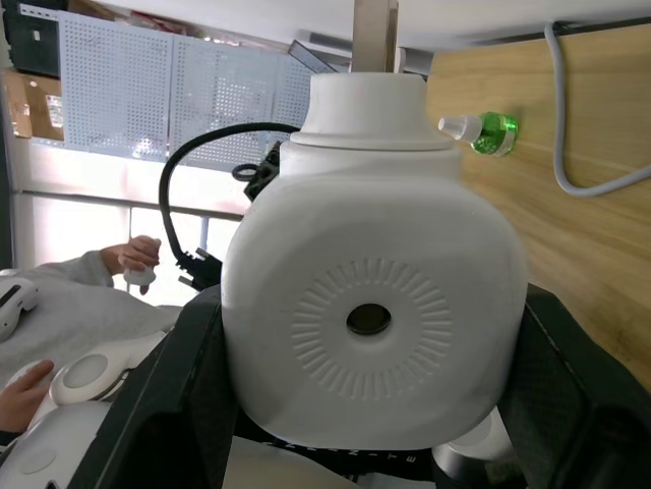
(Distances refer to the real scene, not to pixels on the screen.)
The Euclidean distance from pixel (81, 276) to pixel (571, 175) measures 0.957 m.
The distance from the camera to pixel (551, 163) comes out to 0.352 m.
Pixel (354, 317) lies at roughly 0.076 m from the camera.
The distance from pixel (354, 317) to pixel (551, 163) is 0.350 m.
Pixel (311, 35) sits 0.987 m from the camera.
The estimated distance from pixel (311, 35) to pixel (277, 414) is 1.067 m.
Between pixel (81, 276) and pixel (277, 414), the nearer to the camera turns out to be pixel (277, 414).
